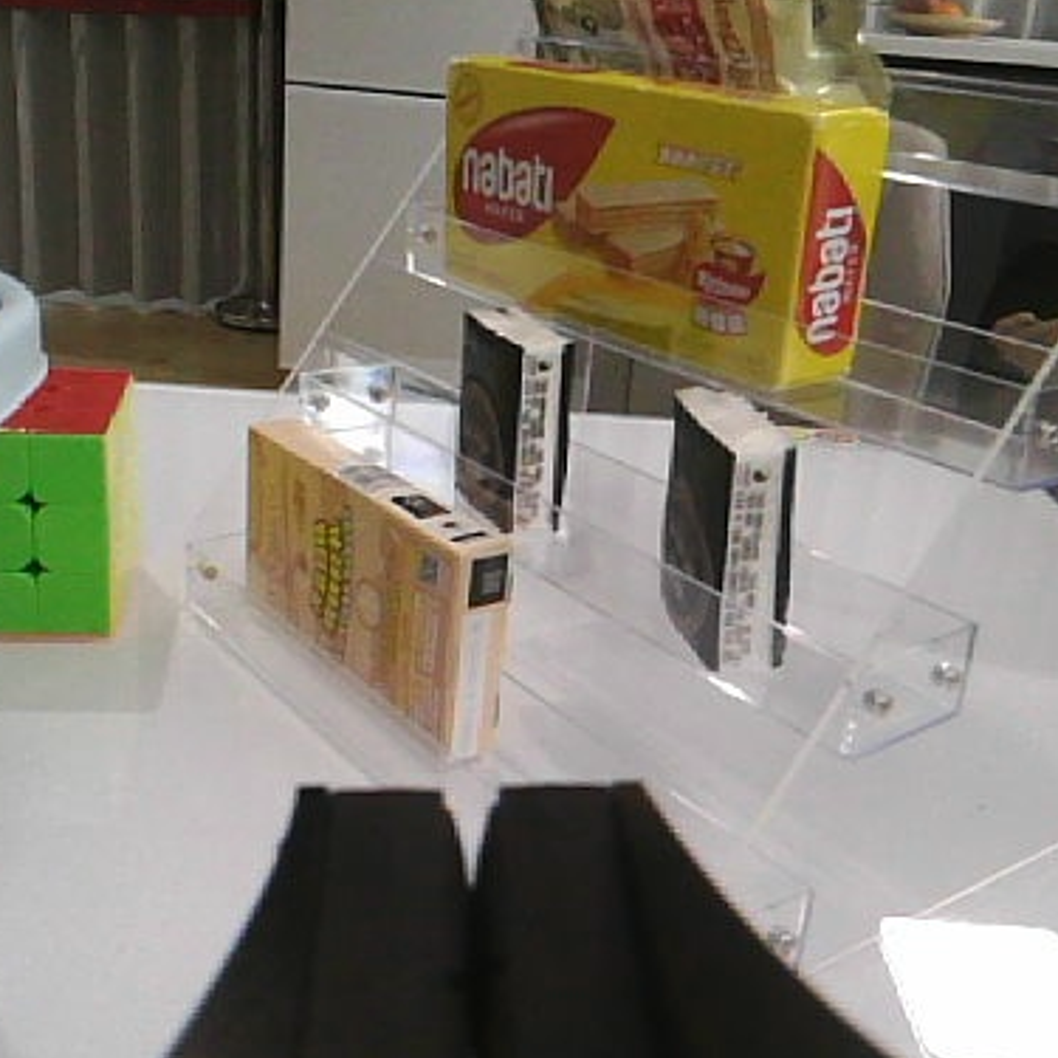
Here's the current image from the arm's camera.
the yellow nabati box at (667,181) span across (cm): 9.1
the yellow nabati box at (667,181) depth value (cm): 48.5
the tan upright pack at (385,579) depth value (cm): 51.0
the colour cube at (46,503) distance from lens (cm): 55.3
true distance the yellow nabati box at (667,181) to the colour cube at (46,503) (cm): 26.9
